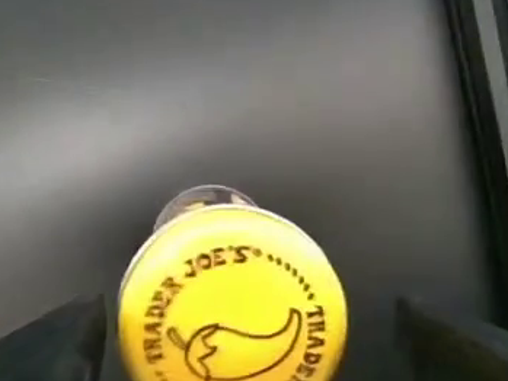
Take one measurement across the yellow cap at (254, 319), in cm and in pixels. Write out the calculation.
Real size ≈ 4.5 cm
Endpoints: (118, 319), (347, 319)
Apparent size = 347 - 118 = 229 px
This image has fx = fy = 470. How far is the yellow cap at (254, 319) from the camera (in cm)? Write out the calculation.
Distance from the camera = focal length * real size / apparent size = 470 * 4.5 / 229 = 9.2 cm
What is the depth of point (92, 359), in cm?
9.8
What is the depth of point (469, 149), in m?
0.204
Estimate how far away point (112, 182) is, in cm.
20.2
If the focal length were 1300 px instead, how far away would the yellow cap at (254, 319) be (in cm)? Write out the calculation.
Distance from the camera = focal length * real size / apparent size = 1300 * 4.5 / 229 = 25.5 cm
